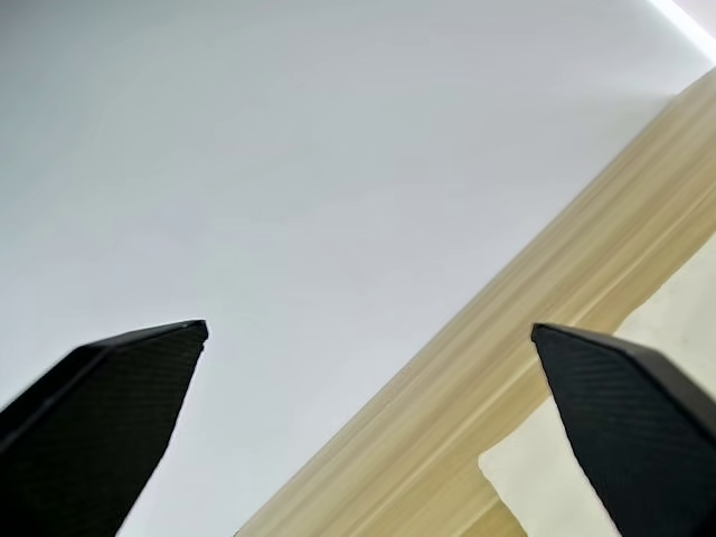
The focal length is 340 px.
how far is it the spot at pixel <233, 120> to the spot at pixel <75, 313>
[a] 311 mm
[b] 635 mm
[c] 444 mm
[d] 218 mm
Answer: c
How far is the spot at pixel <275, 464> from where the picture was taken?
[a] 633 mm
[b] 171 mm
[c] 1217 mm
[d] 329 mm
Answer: a
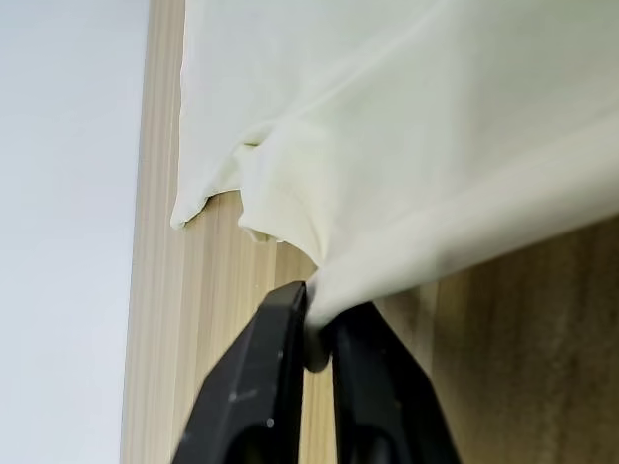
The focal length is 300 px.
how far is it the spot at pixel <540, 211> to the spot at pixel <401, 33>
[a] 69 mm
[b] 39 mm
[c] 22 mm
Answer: a
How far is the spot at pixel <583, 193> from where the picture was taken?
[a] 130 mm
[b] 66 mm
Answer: b
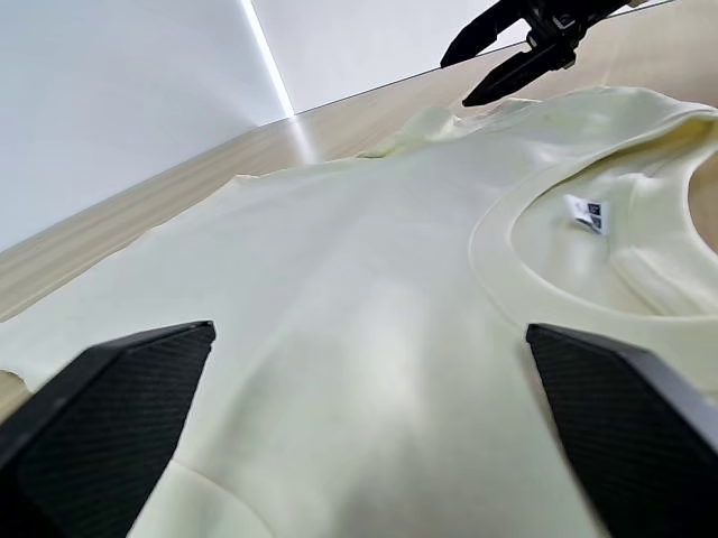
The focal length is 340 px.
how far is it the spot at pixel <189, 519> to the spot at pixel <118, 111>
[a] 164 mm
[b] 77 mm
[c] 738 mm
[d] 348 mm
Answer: c
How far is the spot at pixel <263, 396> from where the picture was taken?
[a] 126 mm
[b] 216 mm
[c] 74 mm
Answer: a
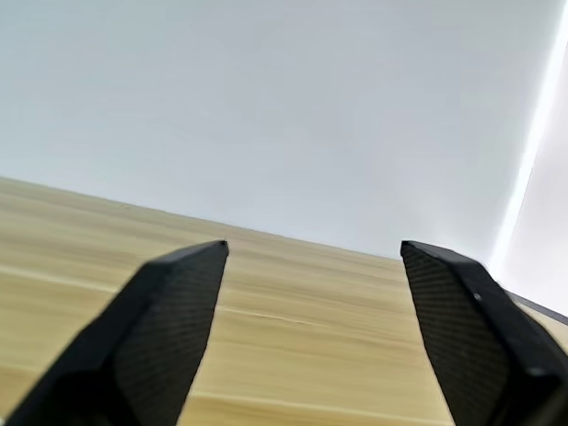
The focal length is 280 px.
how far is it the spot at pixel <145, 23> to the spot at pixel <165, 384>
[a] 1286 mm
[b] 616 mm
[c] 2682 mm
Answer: b
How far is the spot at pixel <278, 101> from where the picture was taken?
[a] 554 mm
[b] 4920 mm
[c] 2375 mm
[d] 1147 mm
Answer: a
